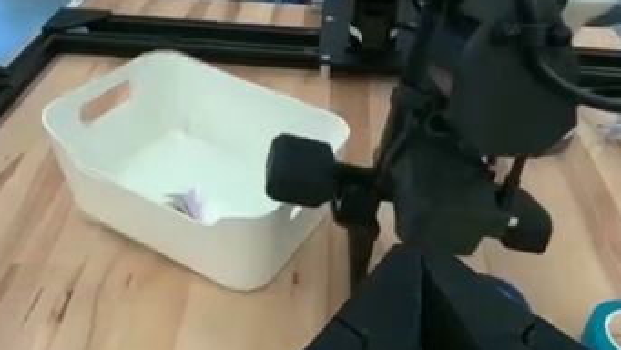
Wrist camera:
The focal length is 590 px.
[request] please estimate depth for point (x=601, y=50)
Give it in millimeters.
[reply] 717
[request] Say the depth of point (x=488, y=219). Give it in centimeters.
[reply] 31.3
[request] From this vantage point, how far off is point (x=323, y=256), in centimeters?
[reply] 45.5
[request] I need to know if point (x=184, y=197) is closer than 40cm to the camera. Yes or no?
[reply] no
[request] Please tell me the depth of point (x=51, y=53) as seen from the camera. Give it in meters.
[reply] 0.685
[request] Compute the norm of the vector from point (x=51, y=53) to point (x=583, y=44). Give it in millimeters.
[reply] 658
